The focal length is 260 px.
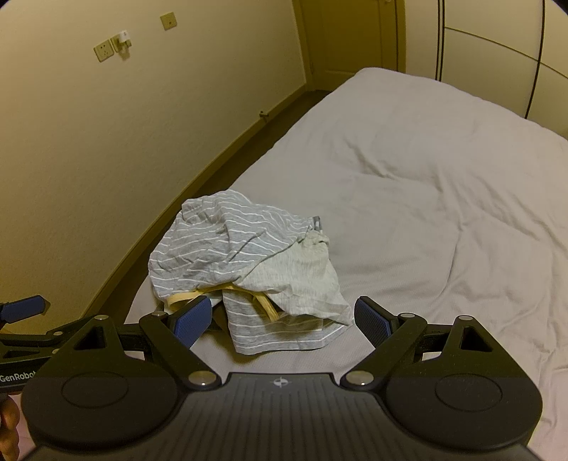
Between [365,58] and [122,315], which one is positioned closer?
[122,315]

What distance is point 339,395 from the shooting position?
52mm

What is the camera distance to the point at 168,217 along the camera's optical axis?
1.643 metres

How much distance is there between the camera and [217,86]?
154.4cm

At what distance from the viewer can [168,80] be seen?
3.946 ft

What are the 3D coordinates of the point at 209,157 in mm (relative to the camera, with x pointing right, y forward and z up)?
(-554, 1795, 614)

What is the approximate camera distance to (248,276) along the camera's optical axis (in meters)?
0.344

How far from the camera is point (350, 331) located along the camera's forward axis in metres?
0.435

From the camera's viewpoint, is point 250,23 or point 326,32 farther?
point 326,32

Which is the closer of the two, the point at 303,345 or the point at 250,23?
the point at 303,345

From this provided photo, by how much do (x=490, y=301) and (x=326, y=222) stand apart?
1.313 feet

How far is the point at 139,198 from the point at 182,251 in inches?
48.24

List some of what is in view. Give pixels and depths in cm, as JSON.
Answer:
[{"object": "plain pale grey garment", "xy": [302, 280], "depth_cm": 37.3}]

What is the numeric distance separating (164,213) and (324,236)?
1426 mm

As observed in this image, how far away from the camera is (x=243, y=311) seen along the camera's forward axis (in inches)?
14.11

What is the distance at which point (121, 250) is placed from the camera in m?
1.388

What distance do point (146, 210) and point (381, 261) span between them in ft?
4.779

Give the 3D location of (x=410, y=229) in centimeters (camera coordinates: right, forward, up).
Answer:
(26.9, 52.9, 2.8)
